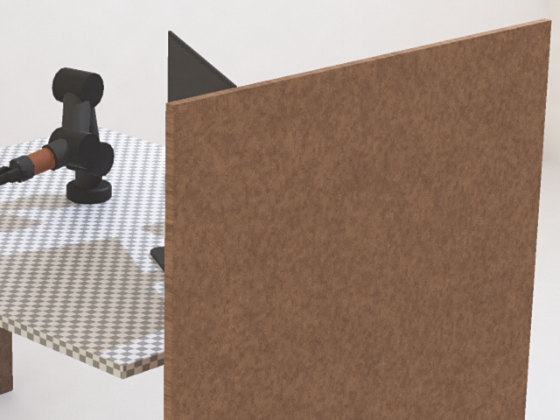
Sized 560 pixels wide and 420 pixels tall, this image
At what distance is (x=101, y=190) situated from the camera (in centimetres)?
466.0

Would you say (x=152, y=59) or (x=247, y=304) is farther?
(x=152, y=59)

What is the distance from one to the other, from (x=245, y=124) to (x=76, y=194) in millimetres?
1149

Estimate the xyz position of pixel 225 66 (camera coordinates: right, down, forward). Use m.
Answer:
(-0.206, -0.543, 7.433)

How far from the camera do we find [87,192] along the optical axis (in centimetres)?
464.7

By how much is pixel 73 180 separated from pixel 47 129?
2373 mm

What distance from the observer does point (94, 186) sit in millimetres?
4671

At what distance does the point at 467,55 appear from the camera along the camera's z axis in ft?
13.20

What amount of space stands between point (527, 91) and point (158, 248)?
2.865ft

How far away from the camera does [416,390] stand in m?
4.16

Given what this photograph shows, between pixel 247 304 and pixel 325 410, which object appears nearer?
pixel 247 304

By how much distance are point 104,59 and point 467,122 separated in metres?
3.23

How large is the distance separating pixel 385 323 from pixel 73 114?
0.96 metres

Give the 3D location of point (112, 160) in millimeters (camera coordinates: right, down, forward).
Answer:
(-398, -118, 4683)

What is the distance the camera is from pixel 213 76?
403.0 centimetres

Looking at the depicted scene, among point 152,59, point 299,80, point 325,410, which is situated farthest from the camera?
point 152,59

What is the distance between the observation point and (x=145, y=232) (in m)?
4.47

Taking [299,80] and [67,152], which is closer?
[299,80]

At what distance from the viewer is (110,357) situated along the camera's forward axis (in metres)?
3.75

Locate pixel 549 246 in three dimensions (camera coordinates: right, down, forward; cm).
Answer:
(100.3, 13.5, 731.6)

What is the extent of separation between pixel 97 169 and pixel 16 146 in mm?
545

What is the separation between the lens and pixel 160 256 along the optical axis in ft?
14.04

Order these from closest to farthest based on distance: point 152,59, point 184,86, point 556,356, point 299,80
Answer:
point 299,80 < point 184,86 < point 556,356 < point 152,59
